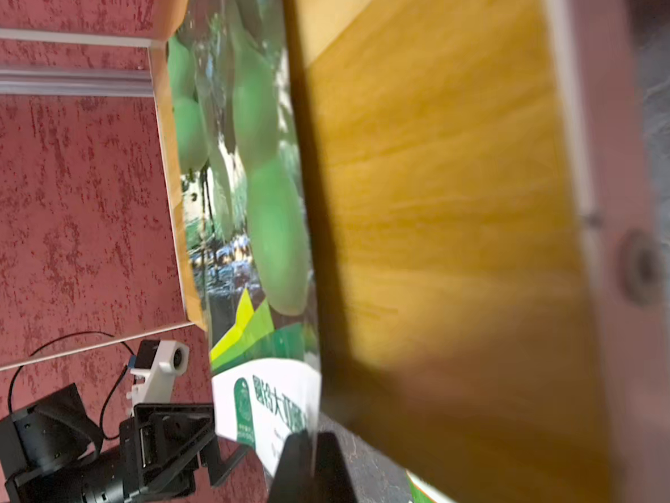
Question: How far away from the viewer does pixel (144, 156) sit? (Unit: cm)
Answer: about 71.2 cm

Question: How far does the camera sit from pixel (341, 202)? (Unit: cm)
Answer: about 7.5 cm

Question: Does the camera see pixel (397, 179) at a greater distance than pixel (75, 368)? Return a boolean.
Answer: false

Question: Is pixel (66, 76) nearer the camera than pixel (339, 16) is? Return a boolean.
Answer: false

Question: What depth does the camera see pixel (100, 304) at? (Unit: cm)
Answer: about 64.7 cm

